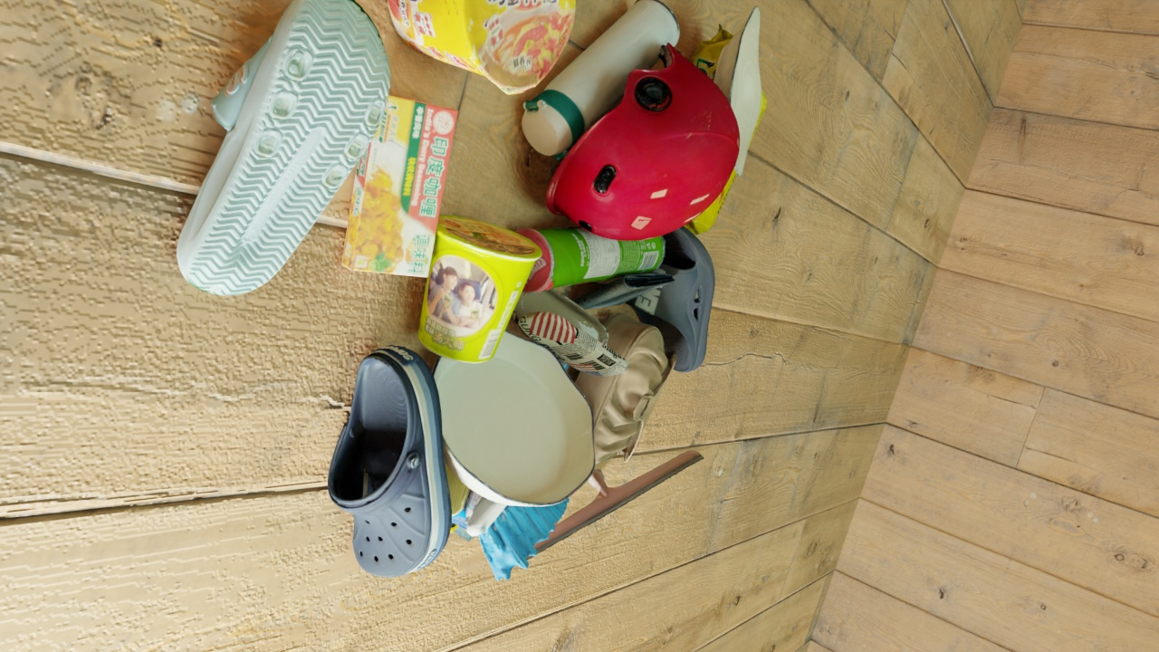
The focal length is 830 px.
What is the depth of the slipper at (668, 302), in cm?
114.7
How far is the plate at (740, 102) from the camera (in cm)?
101.5
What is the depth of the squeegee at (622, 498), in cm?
111.0
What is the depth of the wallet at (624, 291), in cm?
105.8
